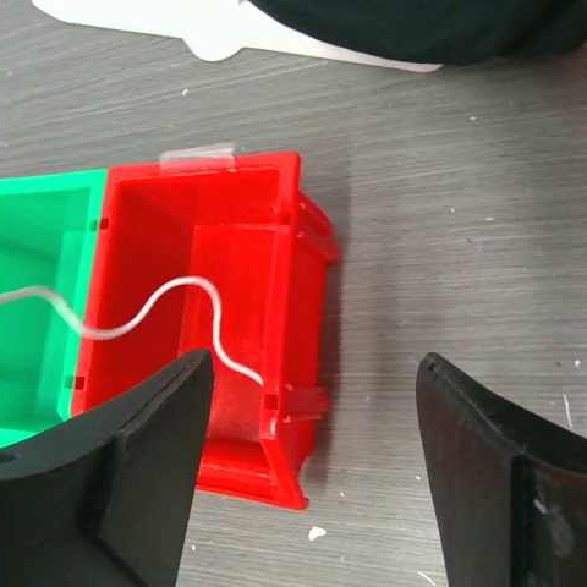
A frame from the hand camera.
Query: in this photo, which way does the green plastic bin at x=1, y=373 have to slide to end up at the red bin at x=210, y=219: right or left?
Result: right
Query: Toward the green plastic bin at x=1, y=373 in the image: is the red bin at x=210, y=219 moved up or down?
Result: down
